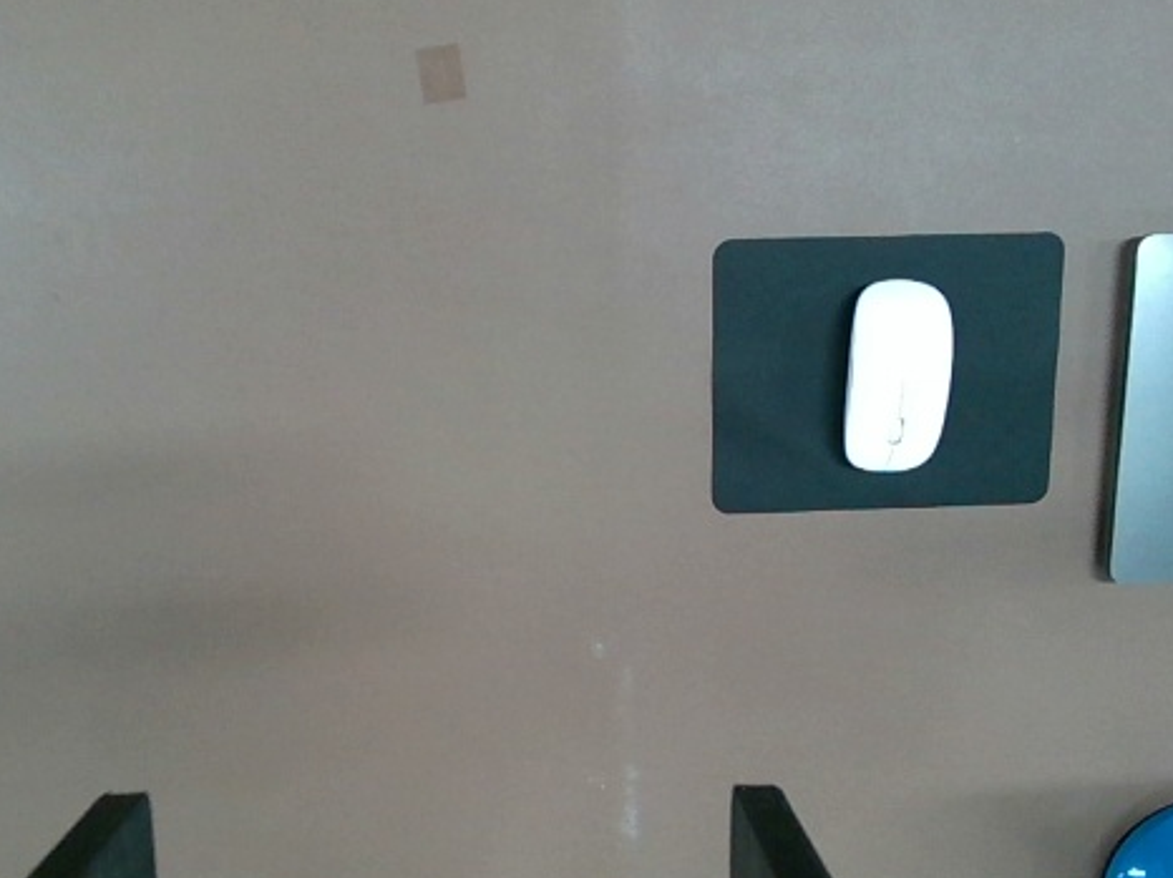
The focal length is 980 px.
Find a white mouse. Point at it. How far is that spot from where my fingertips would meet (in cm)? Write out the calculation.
Where the fingertips would meet: pixel (447, 807), depth ≈ 16.4 cm
White mouse: pixel (899, 353), depth ≈ 56.0 cm
Ahead = object depth - fingertip depth = 56.0 - 16.4 = 39.6 cm
Right of the fingertips ≈ 23.5 cm
Down from the fingertips ≈ -11.1 cm
Distance = √(ahead² + right² + down²) = √(39.6² + 23.5² + (-11.1)²) = 47.4 cm
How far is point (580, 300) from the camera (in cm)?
56.5
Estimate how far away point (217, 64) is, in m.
0.538
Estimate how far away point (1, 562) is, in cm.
58.3
